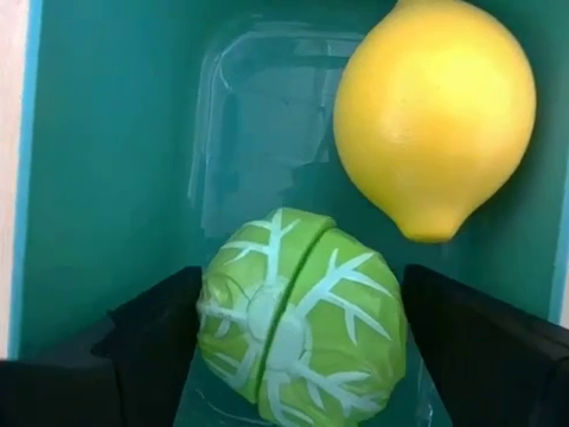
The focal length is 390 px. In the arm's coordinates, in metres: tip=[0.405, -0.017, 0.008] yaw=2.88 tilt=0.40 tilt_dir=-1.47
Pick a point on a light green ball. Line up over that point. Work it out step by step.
Light green ball: at (298, 320)
Spot straight below the gripper: (301, 280)
Gap right in the image ≈ 0.001 m
Gap up in the image ≈ -0.004 m
Image right, in the arm's axes = (cos(yaw), sin(yaw)) = (cos(2.88), sin(2.88)) = (-0.966, 0.259)
Image up, in the arm's axes = (-sin(yaw), cos(yaw)) = (-0.259, -0.966)
Move = gap right × image right + gap up × image up = 0.001 × (-0.966, 0.259) + (-0.004) × (-0.259, -0.966) = (0.000, 0.004) m
Target = tip + move = (0.405, -0.017) + (0.000, 0.004) = (0.405, -0.013) m
Length of the move = √(0.000² + 0.004²) = 0.004 m
Lined up already (within 0.02 m)? 0.004 < 0.02, so yes
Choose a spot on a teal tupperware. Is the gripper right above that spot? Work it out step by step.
Teal tupperware: at (109, 141)
Spot straight below the gripper: (301, 280)
Gap right in the image ≈ -0.045 m
Gap up in the image ≈ 0.036 m
Image right, in the arm's axes = (cos(yaw), sin(yaw)) = (cos(2.88), sin(2.88)) = (-0.966, 0.259)
Image up, in the arm's axes = (-sin(yaw), cos(yaw)) = (-0.259, -0.966)
Move = gap right × image right + gap up × image up = -0.045 × (-0.966, 0.259) + 0.036 × (-0.259, -0.966) = (0.034, -0.046) m
Target = tip + move = (0.405, -0.017) + (0.034, -0.046) = (0.439, -0.063) m
Length of the move = √(0.034² + (-0.046)²) = 0.057 m
Lined up (within 0.02 m)? 0.057 ≥ 0.02, so no
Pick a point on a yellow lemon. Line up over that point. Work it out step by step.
Yellow lemon: at (435, 113)
Spot straight below the gripper: (301, 280)
Gap right in the image ≈ 0.028 m
Gap up in the image ≈ 0.039 m
Image right, in the arm's axes = (cos(yaw), sin(yaw)) = (cos(2.88), sin(2.88)) = (-0.966, 0.259)
Image up, in the arm's axes = (-sin(yaw), cos(yaw)) = (-0.259, -0.966)
Move = gap right × image right + gap up × image up = 0.028 × (-0.966, 0.259) + 0.039 × (-0.259, -0.966) = (-0.037, -0.030) m
Target = tip + move = (0.405, -0.017) + (-0.037, -0.030) = (0.368, -0.047) m
Length of the move = √((-0.037)² + (-0.030)²) = 0.048 m
Lined up already (within 0.02 m)? 0.048 ≥ 0.02, so no
